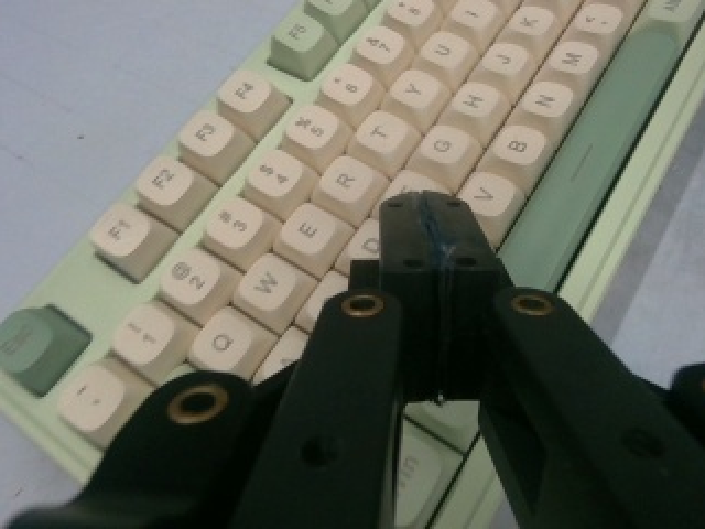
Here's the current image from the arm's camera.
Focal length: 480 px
Prompt: Given the spot at (391, 42) and the spot at (465, 261), return the one closer to the camera.
Response: The spot at (465, 261)

Prompt: Given the spot at (278, 333) and the spot at (190, 51), return the one closer to the camera.
Response: The spot at (278, 333)

Prompt: Given the spot at (375, 333) and the spot at (532, 166), return the one closer to the camera.
Response: The spot at (375, 333)

